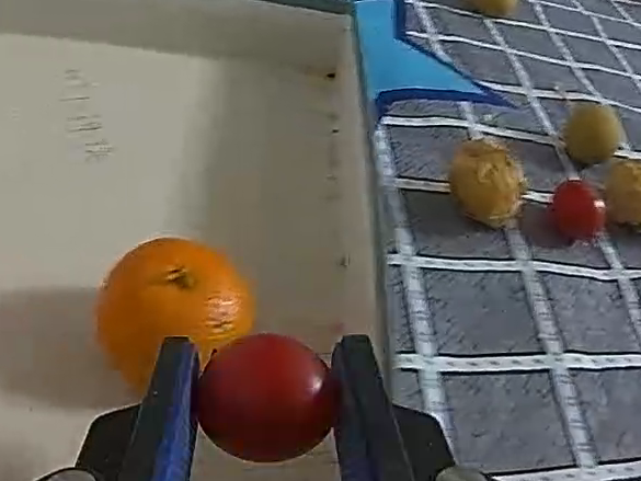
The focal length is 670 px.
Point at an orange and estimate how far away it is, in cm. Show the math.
Location: (171, 284)
Opposite edges: (104, 350), (230, 263)
Span in pixels = √((230 - 104)² + (350 - 263)²) = 153 px
True span ≈ 3.6 cm
Depth = focal length · true span / span in pixels = 670 · 3.6 / 153 = 15.8 cm
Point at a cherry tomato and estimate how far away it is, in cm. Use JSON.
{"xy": [269, 398], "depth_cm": 10.2}
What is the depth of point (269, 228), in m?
0.213
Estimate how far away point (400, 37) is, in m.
0.326
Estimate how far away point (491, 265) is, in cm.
21.7
